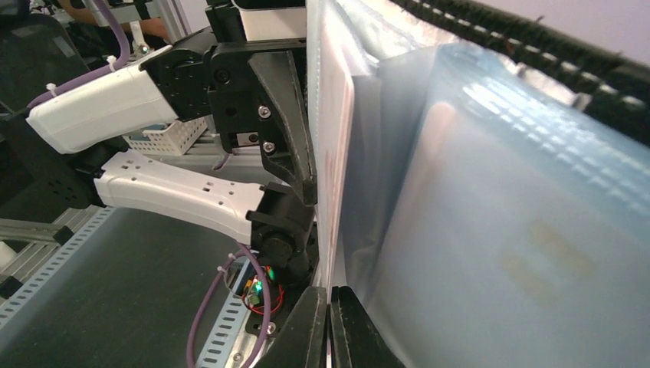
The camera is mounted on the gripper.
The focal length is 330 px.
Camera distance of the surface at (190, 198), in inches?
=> 15.1 in
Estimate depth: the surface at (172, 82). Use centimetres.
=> 27.0 cm
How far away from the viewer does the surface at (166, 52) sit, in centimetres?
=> 25.5 cm
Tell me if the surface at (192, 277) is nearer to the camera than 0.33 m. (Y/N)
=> N
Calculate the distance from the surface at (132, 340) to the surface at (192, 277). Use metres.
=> 0.111 m
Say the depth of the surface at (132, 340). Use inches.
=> 17.6 in
